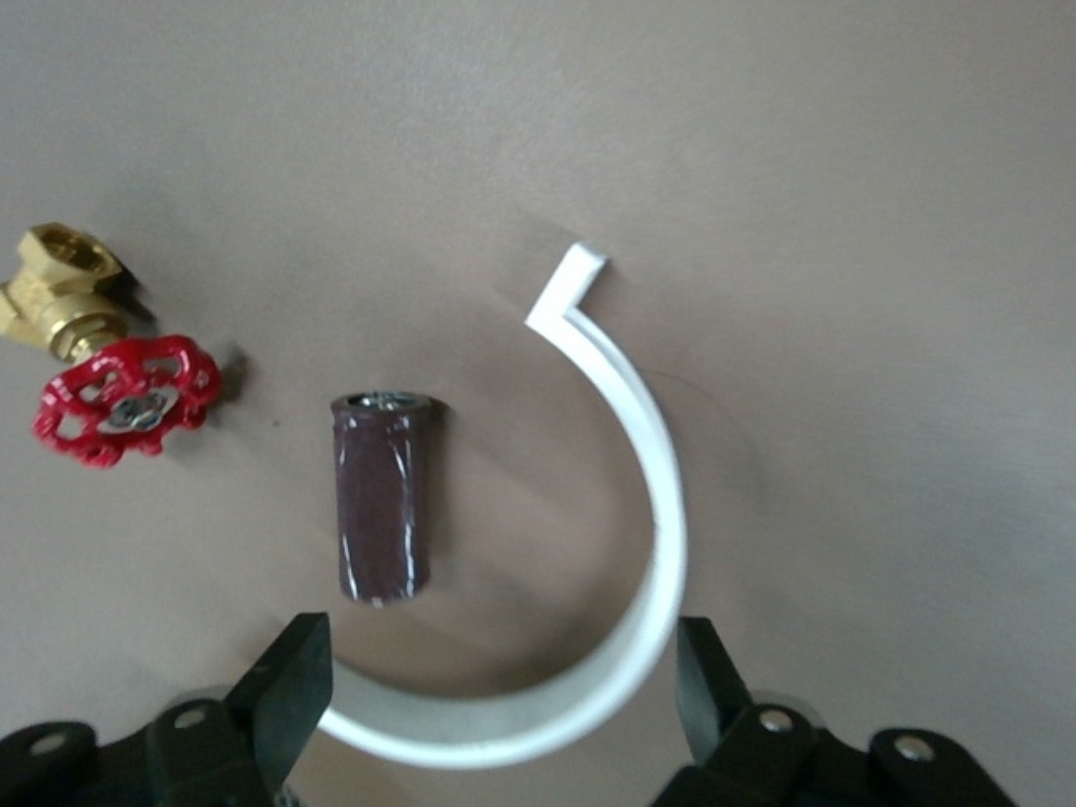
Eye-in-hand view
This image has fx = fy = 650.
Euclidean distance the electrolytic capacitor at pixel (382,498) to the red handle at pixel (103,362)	85 millimetres
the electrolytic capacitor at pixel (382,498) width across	29 millimetres
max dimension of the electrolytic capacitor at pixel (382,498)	65 millimetres
